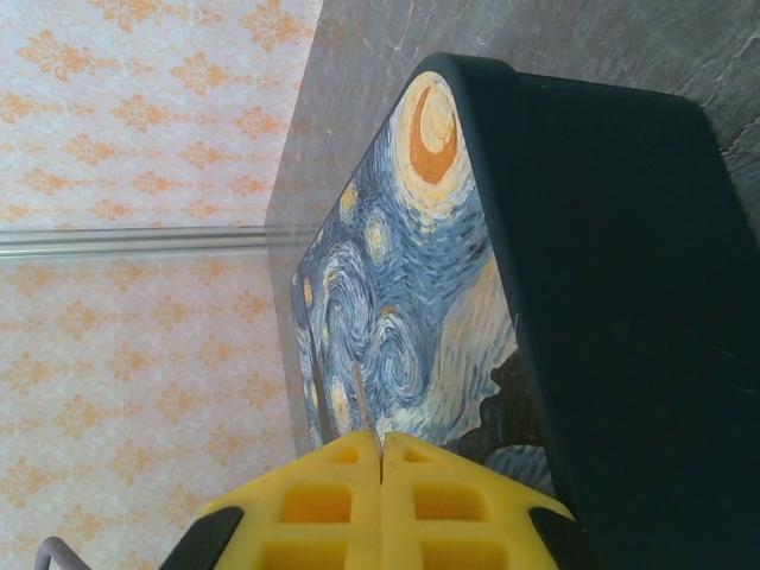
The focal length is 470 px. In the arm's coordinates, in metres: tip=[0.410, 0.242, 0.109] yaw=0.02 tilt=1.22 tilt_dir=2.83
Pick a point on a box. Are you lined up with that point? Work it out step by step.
Box: pixel (404, 297)
Spot straight below the gripper: (453, 442)
Gap right in the picture ≈ -0.022 m
Gap up in the picture ≈ 0.027 m
Picture right, in the arm's axes = (cos(yaw), sin(yaw)) = (cos(0.02), sin(0.02)) = (1.000, 0.020)
Picture up, in the arm's axes = (-sin(yaw), cos(yaw)) = (-0.020, 1.000)
Move = gap right × picture right + gap up × picture up = -0.022 × (1.000, 0.020) + 0.027 × (-0.020, 1.000) = (-0.023, 0.027) m
Goal = tip + move = (0.410, 0.242) + (-0.023, 0.027) = (0.387, 0.269) m
Length of the move = √((-0.023)² + 0.027²) = 0.035 m
Lined up (within 0.02 m)? 0.035 ≥ 0.02, so no
